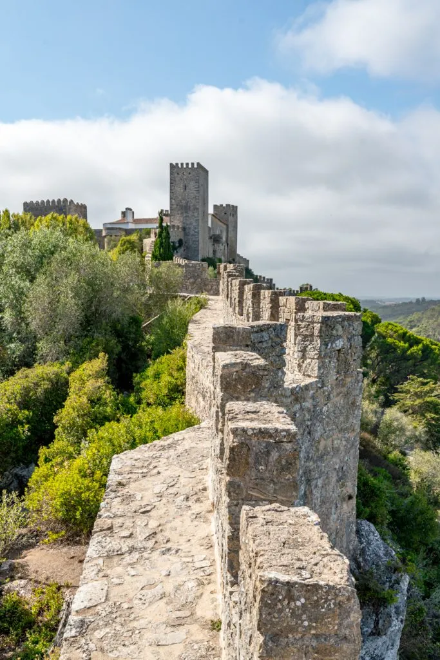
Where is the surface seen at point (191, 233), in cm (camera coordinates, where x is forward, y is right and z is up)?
(4819, -281, 932)

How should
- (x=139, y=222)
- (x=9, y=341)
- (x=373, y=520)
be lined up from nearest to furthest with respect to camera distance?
(x=373, y=520), (x=9, y=341), (x=139, y=222)

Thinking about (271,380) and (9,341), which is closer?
(271,380)

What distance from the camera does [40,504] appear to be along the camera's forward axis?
745 cm

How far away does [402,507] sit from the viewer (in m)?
14.3

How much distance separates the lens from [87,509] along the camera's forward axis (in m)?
6.80

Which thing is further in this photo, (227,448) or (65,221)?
(65,221)

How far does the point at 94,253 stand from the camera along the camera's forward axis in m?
18.3

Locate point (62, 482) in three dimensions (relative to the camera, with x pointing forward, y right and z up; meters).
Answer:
(7.12, -2.25, -2.18)

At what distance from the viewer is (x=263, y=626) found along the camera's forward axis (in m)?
1.72

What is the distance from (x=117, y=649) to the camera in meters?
3.32

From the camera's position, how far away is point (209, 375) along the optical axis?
823cm

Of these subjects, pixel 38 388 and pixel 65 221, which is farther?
pixel 65 221

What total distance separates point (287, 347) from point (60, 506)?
3.82m

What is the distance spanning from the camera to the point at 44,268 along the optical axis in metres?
17.3

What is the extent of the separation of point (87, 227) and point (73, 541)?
95.0 feet

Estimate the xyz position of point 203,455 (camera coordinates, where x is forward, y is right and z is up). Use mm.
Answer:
(6594, -222, -1659)

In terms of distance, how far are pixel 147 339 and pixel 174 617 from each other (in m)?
14.5

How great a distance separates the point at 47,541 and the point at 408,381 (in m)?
26.7

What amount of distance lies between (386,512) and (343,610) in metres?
11.8

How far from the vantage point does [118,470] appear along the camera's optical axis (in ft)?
20.4

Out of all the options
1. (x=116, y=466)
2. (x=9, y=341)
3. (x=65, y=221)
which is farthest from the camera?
(x=65, y=221)

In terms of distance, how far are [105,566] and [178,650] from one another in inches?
47.7
